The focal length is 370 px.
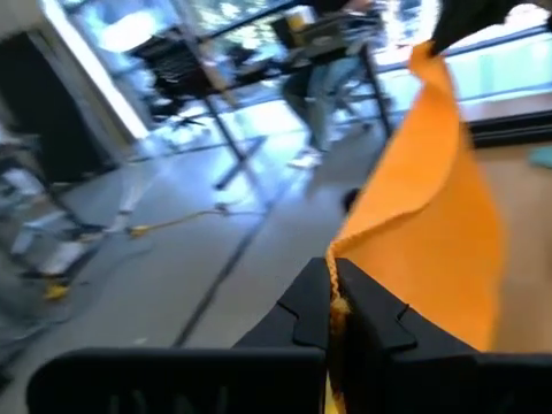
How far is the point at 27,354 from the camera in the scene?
8.032ft

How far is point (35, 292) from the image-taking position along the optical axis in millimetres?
2932

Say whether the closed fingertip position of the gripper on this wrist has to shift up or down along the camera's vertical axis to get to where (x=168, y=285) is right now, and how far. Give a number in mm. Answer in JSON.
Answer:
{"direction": "down", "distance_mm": 476}

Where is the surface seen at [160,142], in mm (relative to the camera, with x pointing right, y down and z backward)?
(-1388, -783, -4577)

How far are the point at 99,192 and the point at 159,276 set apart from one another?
2.201 meters

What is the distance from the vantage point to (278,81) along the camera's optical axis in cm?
282.1

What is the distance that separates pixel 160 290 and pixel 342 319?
245.9 centimetres

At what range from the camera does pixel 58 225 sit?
3.491 metres

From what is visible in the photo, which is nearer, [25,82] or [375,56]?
[375,56]

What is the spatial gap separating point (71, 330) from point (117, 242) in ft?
2.858

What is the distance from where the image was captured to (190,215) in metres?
2.972

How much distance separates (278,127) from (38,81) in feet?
8.322

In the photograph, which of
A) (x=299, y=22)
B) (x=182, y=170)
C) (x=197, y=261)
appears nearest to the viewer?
(x=299, y=22)

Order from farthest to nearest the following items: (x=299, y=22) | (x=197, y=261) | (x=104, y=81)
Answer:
(x=104, y=81), (x=197, y=261), (x=299, y=22)

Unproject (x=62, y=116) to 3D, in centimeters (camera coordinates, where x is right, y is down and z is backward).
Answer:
(-228.1, -96.6, -410.0)

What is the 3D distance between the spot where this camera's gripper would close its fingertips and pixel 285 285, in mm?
1857

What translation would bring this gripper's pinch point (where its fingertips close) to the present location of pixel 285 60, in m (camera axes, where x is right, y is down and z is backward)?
(0.040, -0.833, -1.959)

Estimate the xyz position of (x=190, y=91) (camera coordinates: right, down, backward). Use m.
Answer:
(-0.547, -0.742, -2.428)

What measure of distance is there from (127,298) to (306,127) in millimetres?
1699

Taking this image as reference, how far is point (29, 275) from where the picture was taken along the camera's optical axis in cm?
302.3

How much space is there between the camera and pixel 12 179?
3003mm

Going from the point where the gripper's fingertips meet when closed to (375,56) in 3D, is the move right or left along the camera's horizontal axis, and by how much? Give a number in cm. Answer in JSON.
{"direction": "right", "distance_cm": 57.4}

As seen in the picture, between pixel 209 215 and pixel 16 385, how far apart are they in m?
1.545

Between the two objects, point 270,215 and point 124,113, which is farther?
point 124,113

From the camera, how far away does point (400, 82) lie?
2.934m

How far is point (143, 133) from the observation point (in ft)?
15.284
